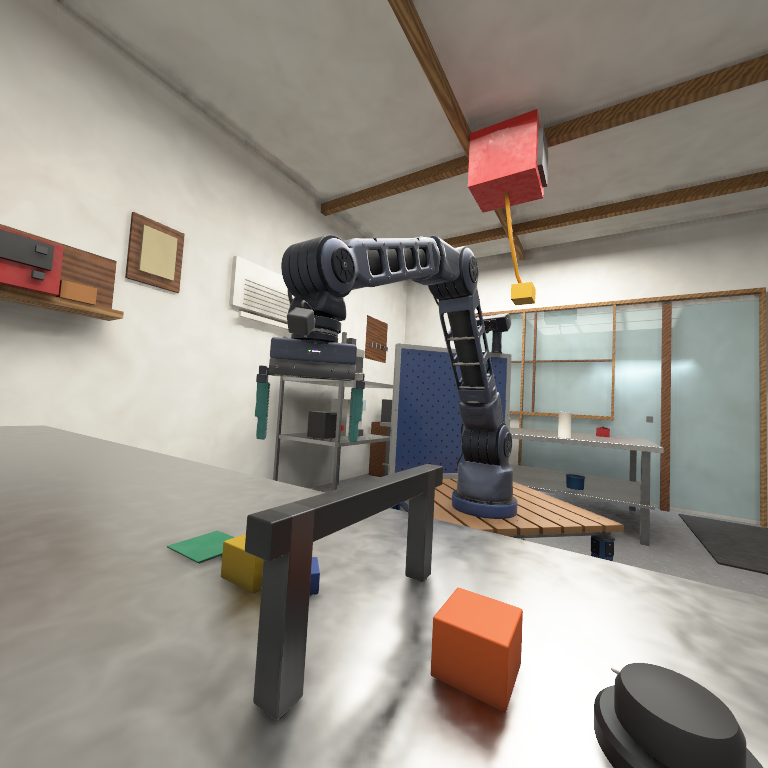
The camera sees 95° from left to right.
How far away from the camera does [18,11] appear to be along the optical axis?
220.1cm

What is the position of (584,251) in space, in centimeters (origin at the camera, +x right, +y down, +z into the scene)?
(297.0, -196.3, 515.4)

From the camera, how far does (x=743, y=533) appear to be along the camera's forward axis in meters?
3.607

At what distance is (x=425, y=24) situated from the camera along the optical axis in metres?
2.375

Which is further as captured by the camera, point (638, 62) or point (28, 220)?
point (638, 62)

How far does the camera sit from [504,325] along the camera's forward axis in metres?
1.517

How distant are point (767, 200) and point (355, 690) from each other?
20.670ft

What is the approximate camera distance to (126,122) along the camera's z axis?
2709 millimetres

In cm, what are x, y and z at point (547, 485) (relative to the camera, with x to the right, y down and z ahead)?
(178.7, 110.9, 380.2)

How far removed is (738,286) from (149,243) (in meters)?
6.387

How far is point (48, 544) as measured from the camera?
0.559m

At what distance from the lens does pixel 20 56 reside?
7.257 feet

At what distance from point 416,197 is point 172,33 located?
268.0 cm

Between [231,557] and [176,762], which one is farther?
[231,557]

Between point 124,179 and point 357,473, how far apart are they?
4335 mm

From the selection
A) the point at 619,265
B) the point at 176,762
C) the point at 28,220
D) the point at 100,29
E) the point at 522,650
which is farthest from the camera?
the point at 619,265

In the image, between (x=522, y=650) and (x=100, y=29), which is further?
(x=100, y=29)

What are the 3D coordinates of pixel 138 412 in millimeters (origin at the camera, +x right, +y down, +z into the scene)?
(-1988, 231, 2817)

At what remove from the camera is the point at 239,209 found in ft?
11.701

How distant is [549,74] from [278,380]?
145.14 inches

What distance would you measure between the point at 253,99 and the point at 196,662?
3.996 meters

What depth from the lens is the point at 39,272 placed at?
2.000 meters

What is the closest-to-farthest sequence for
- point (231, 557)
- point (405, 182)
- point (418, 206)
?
point (231, 557), point (405, 182), point (418, 206)
